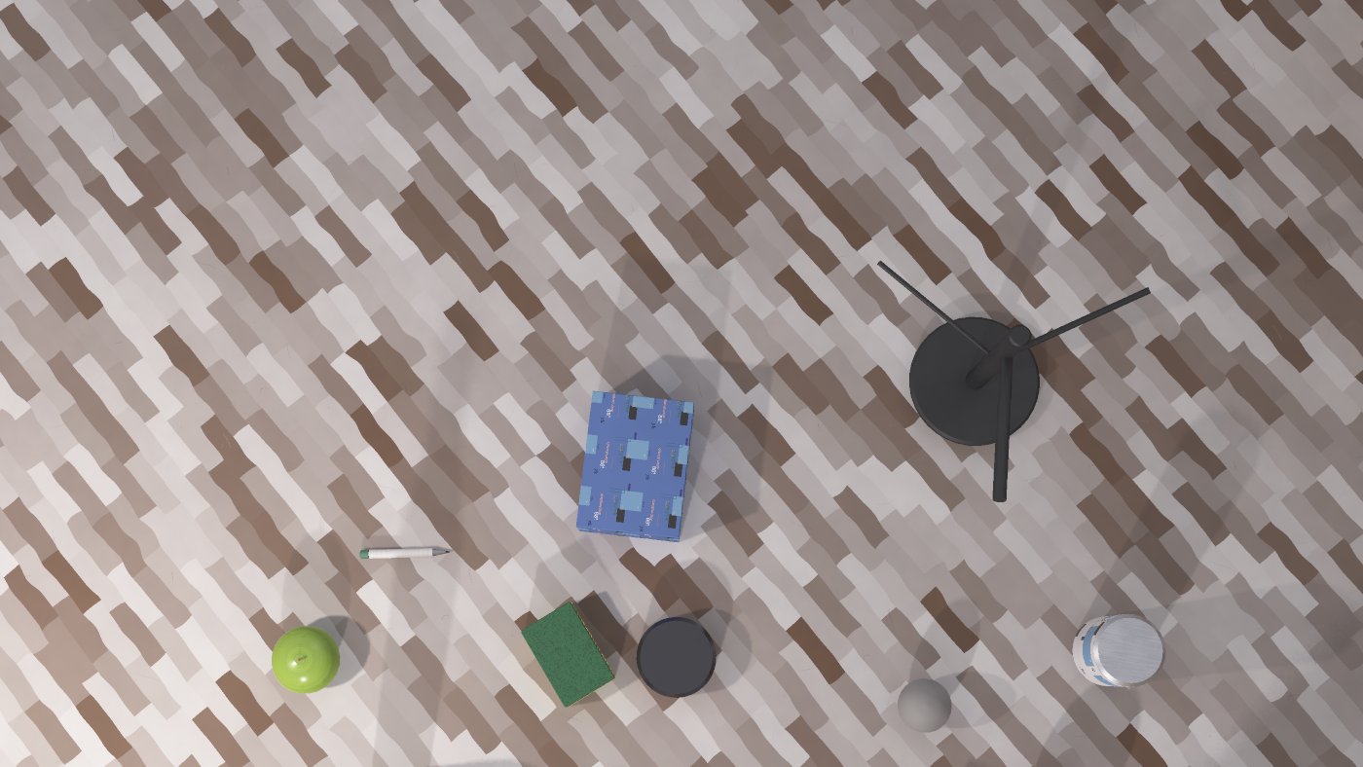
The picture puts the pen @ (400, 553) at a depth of 1.98 metres.
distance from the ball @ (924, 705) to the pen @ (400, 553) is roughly 0.58 metres
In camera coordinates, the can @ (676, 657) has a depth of 1.93 metres.
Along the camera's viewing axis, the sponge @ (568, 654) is 1.93 metres out.
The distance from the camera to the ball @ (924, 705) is 1.90 metres.
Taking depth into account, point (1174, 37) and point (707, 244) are 0.58 metres apart.
